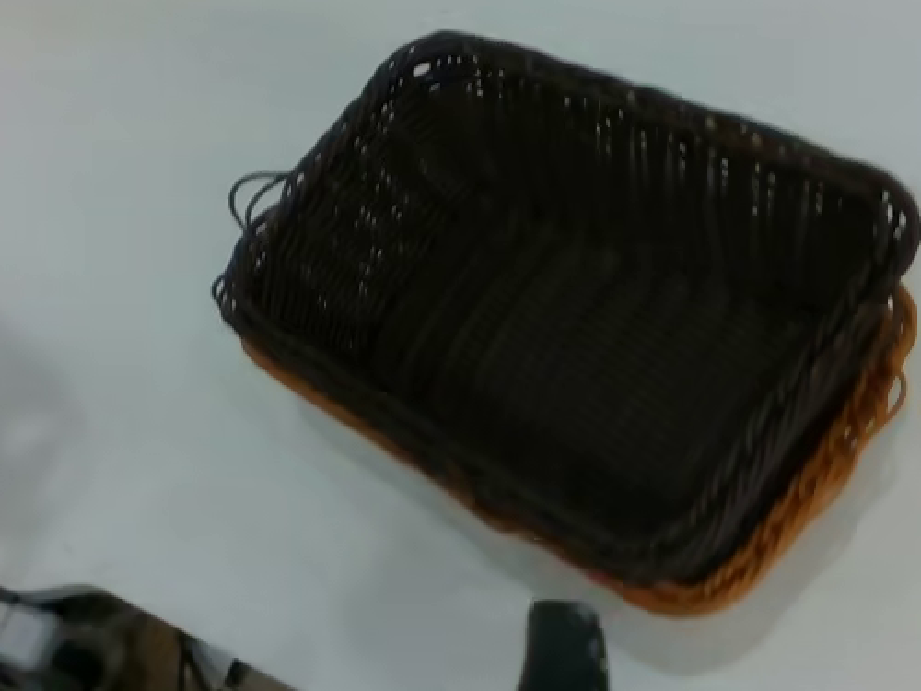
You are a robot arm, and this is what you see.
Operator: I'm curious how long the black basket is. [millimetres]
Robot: approx. 298 millimetres
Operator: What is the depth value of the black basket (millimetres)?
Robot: approx. 619 millimetres
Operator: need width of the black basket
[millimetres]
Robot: approx. 209 millimetres
